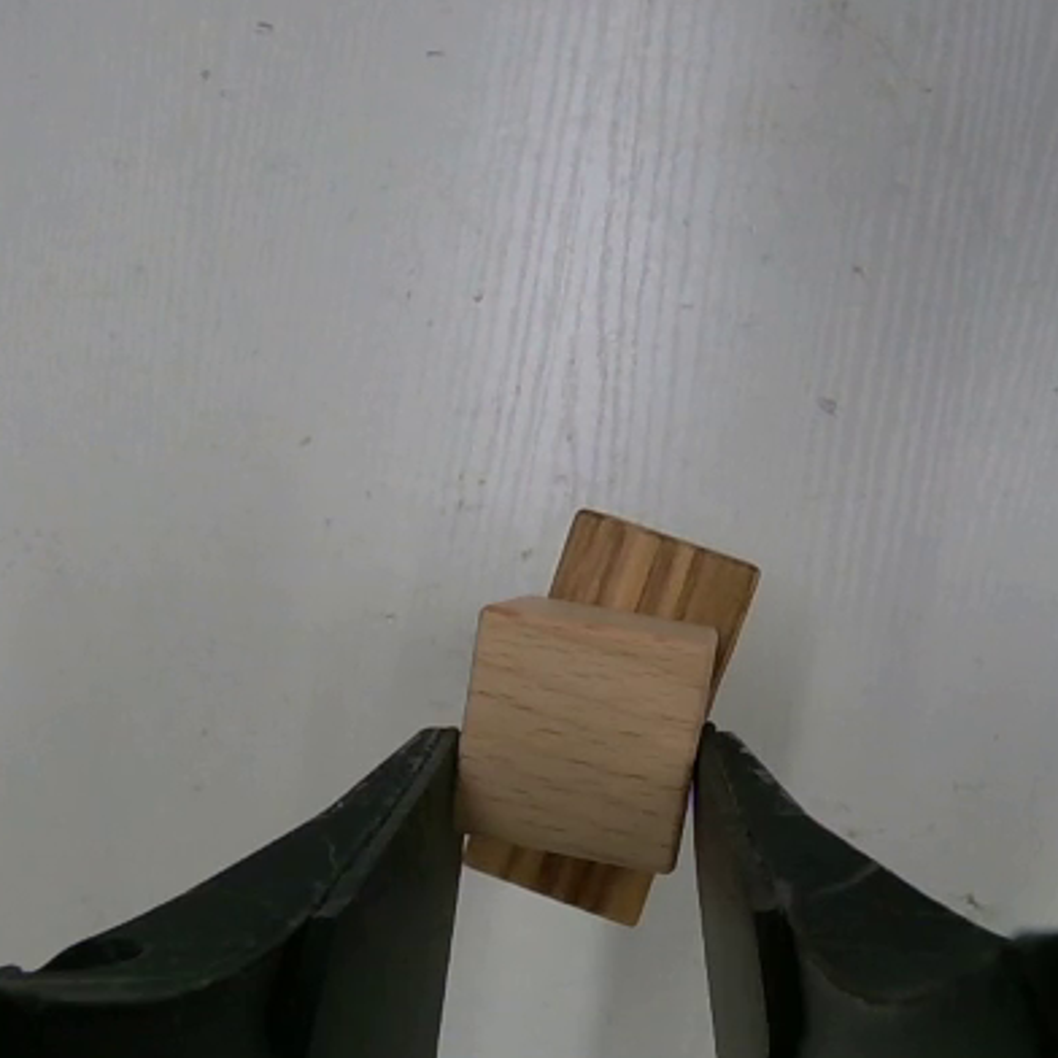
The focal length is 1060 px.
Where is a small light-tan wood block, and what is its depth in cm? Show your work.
Pixel: (587, 705)
Edge pixels: (466, 709), (694, 752)
Size in the image = sqrt((694 - 466)^2 + (752 - 709)^2) = 232 px
Actual size: about 3.0 cm
Distance from the camera = focal length * actual size / size in the image = 1060 * 3.0 / 232 = 13.7 cm
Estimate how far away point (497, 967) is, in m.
0.277
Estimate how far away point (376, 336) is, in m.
0.265
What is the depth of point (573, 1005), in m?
0.276
